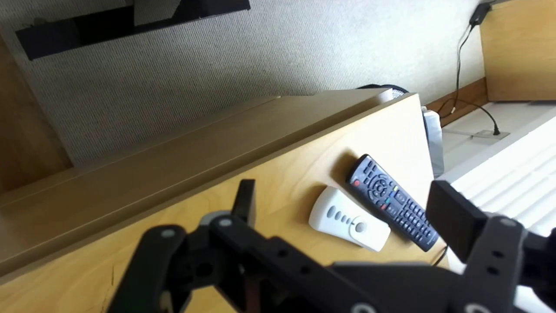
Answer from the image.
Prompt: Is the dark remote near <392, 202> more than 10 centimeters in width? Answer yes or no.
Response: no

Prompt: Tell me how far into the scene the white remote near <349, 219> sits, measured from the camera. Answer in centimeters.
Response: Roughly 41.7 centimeters.

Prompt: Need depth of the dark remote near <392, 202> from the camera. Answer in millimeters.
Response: The depth is 452 millimeters.

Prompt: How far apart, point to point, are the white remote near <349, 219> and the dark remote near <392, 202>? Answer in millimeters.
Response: I'd say 79 millimeters.

